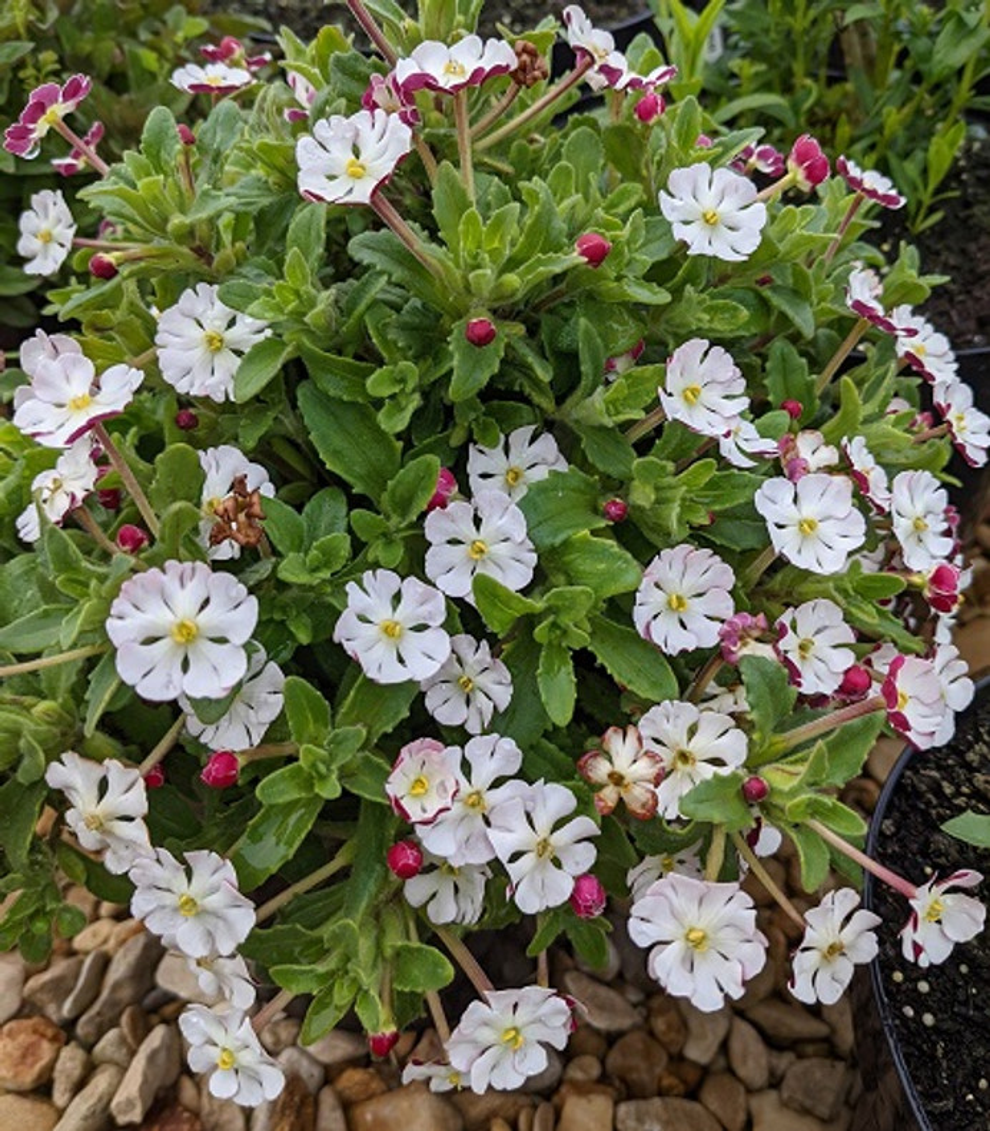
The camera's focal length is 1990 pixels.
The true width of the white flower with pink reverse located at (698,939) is 2.5 centimeters.
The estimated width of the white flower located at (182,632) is 2.7 centimeters.
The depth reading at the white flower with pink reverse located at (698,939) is 37.7 centimeters.
